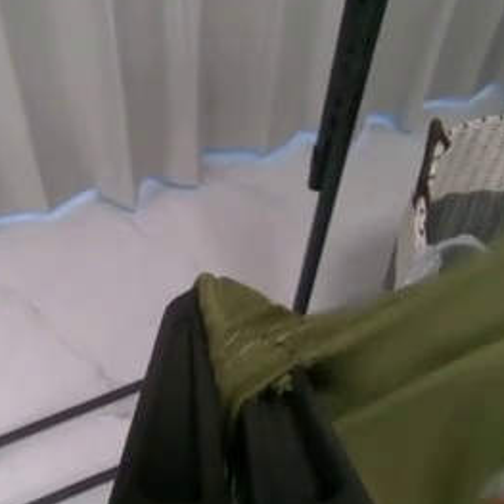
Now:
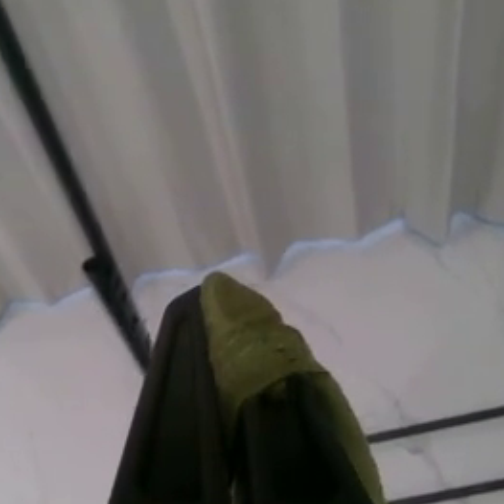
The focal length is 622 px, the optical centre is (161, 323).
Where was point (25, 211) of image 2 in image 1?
out of view
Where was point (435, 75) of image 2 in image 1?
[95, 23]
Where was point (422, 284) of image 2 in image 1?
[118, 250]
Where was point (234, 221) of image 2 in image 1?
out of view
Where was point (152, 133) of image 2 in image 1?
out of view
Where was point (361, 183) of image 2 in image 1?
[42, 147]
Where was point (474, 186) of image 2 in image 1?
[154, 150]
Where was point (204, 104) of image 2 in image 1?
out of view
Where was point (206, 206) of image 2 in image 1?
out of view
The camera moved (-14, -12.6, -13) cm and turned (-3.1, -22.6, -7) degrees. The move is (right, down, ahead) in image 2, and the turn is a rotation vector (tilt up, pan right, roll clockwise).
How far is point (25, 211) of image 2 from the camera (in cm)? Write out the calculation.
Match in image 1: out of view, so can't triangulate
Estimated depth: about 148.9 cm
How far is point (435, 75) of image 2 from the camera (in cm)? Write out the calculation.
Match in image 1: (95, 23)
Lens distortion: small
Corrected for the turn = (95, 23) rotated by (3.1, 22.6, 7) degrees = (390, -27)
Shift in y = -27 - 75 = -102 px
Pixels from centre = -27 - 323 = -350 px
Depth = (focal length * move down - pixels from centre * move ahead) / shift = (622 * (-12.6) - (-350) * (-13)) / (-102) = (-7837.2 - 4550) / (-102) = -12387.2 / (-102) = 121.4 cm
